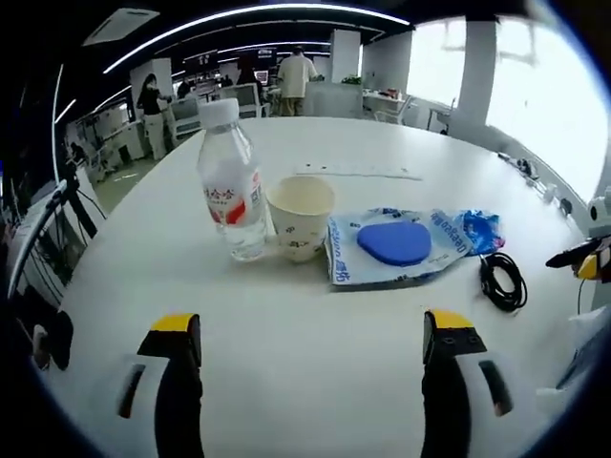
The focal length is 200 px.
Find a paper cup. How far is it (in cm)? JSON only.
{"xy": [302, 200], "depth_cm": 21.2}
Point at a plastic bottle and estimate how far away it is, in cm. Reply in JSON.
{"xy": [227, 166], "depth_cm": 15.2}
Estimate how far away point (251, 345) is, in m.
0.159
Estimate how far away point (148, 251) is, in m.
0.232
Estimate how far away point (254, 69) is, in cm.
233.1
